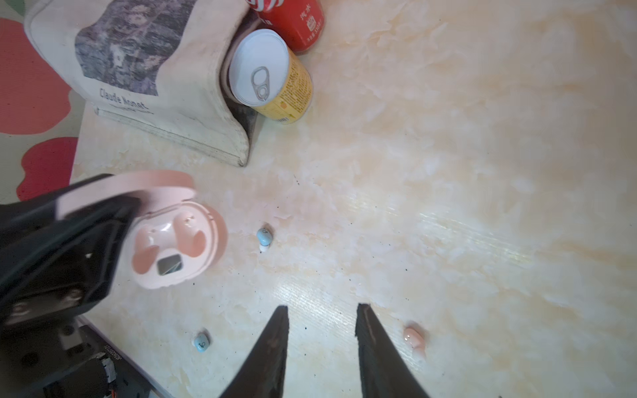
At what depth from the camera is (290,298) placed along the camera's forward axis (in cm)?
27.7

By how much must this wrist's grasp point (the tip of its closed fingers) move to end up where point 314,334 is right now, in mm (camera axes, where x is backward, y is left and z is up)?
(-169, 8, -107)

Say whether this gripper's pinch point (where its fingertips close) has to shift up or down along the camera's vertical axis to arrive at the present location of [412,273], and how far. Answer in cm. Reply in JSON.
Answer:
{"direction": "down", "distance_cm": 2.8}

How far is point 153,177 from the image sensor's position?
0.099 metres

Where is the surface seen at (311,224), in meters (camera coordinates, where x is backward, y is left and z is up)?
(-0.272, 0.011, -0.037)

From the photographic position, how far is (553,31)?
20.1 cm

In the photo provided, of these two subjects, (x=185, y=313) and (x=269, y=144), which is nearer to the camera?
(x=269, y=144)

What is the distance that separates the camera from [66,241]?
9.6 cm

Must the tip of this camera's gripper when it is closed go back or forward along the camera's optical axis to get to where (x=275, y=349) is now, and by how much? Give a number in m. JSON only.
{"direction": "back", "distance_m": 0.021}

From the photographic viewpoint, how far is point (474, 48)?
22.2 centimetres

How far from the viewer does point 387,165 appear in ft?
0.802

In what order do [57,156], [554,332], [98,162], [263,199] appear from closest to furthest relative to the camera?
[554,332] < [263,199] < [98,162] < [57,156]

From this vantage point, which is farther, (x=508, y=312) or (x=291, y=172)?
(x=291, y=172)

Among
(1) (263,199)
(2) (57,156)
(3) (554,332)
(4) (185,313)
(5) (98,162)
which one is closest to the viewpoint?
(3) (554,332)

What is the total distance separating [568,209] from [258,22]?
1.132ft

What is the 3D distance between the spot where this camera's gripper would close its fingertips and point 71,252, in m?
0.118

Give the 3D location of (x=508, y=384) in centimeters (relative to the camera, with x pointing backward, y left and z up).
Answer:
(-19.9, -16.8, -16.1)

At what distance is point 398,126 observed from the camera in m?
0.242

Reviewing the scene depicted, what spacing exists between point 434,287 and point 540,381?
10.3 centimetres

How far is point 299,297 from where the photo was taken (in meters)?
0.272

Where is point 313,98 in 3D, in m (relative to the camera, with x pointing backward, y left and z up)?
(-0.277, 0.008, 0.109)

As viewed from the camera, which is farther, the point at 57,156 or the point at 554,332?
the point at 57,156

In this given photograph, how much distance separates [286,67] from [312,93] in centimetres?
5.6

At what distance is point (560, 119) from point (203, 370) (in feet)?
1.634

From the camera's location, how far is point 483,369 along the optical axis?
20.5cm

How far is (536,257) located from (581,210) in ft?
0.166

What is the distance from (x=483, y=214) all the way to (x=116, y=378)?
576mm
